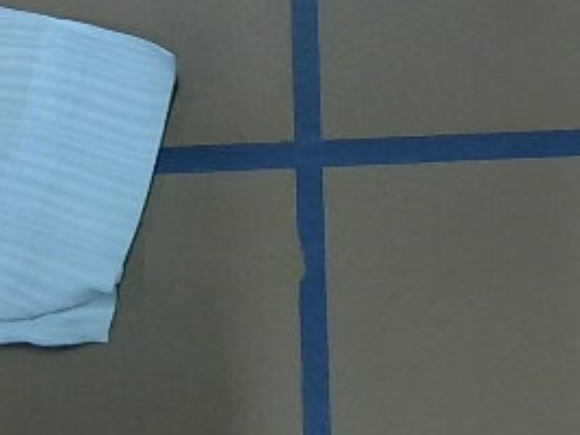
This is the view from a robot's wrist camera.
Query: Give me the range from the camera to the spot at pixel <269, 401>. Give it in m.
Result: Around 0.359 m
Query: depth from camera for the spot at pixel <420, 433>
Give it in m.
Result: Around 0.354 m
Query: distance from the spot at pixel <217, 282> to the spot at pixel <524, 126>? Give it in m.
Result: Around 0.125 m
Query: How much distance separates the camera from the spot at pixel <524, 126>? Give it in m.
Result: Around 0.359 m
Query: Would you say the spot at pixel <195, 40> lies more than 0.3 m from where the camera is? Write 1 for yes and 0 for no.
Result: 1
